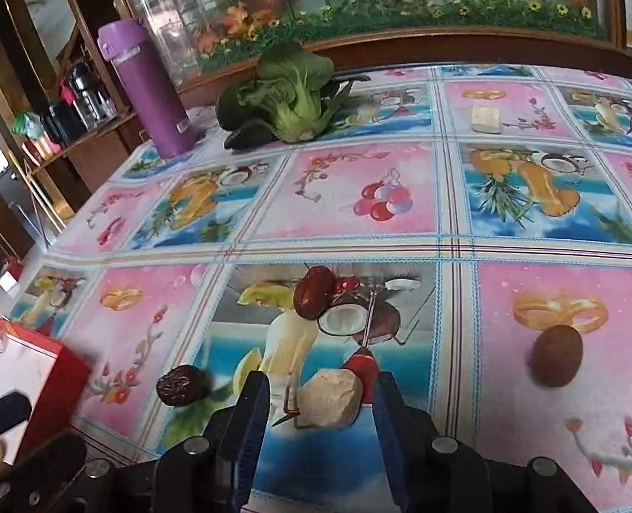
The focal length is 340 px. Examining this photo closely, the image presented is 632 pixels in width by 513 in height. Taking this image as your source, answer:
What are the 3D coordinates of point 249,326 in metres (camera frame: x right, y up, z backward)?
(-0.036, -0.037, -0.179)

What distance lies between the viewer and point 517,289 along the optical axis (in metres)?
0.150

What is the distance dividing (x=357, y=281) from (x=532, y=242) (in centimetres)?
10.5

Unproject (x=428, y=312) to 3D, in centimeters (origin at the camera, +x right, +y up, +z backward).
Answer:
(5.4, -2.6, -15.6)

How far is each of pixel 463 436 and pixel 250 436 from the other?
8.3cm

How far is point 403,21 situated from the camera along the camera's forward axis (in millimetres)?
934

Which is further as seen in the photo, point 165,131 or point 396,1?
point 396,1

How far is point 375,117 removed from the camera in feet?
1.121

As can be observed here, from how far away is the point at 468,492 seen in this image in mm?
54

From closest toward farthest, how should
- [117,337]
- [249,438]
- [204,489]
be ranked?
[204,489], [249,438], [117,337]

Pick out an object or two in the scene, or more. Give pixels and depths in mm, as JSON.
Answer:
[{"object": "purple bottle", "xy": [147, 89], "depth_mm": 375}, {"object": "smooth red date", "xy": [312, 291], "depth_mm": 167}, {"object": "green leafy vegetable", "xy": [288, 94], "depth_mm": 302}, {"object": "dark wrinkled date", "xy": [183, 386], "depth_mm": 145}, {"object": "round brown fruit", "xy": [556, 355], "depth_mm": 103}, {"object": "tabletop", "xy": [575, 205], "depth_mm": 180}]

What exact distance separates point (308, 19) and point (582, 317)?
1.265 meters

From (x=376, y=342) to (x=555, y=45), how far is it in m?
1.231

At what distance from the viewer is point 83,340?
0.212 meters

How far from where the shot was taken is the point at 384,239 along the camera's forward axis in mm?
200

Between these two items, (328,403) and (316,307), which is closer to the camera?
(328,403)

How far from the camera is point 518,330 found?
5.29 inches

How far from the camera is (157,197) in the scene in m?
0.346
